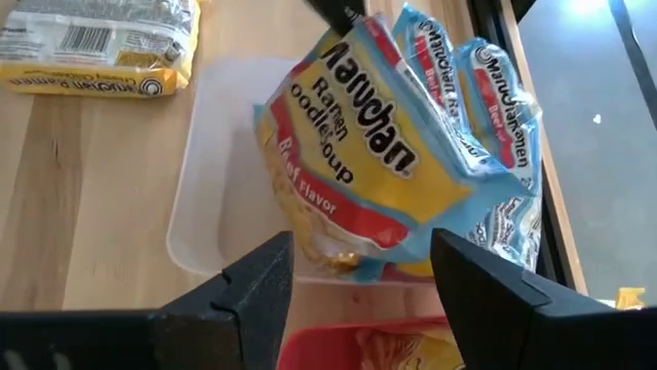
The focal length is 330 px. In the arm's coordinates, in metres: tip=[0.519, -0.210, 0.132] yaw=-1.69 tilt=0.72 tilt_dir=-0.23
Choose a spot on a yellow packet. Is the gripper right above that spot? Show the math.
Yellow packet: at (94, 47)
Where the gripper would land: (348, 260)
Gap right in the picture ≈ -0.171 m
Gap up in the picture ≈ 0.148 m
Picture right, in the arm's axes = (cos(yaw), sin(yaw)) = (cos(-1.69), sin(-1.69)) = (-0.119, -0.993)
Picture up, in the arm's axes = (-sin(yaw), cos(yaw)) = (0.993, -0.119)
Move = gap right · picture right + gap up · picture up = -0.171 · (-0.119, -0.993) + 0.148 · (0.993, -0.119) = (0.167, 0.152) m
Goal = tip + move = (0.519, -0.210) + (0.167, 0.152) = (0.686, -0.058) m
Distance to move = √(0.167² + 0.152²) = 0.226 m
Lined up (within 0.02 m)? 0.226 ≥ 0.02, so no
